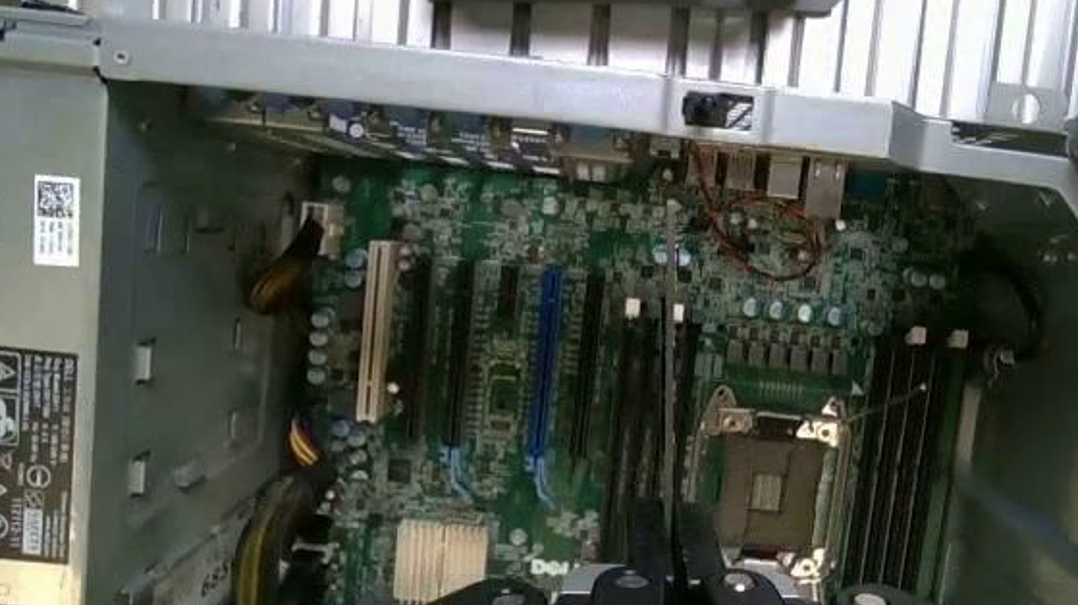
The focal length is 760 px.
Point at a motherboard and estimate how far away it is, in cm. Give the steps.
Pixel: (500, 316)
Edges: (307, 395), (916, 377)
Span in the image = sqrt((916 - 307)^2 + (395 - 377)^2) = 609 px
Actual span ≈ 29.8 cm
Distance from the camera = focal length * actual span / span in the image = 760 * 29.8 / 609 = 37.2 cm
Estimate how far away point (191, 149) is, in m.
0.26
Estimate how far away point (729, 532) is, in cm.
37.8
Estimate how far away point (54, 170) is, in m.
0.21
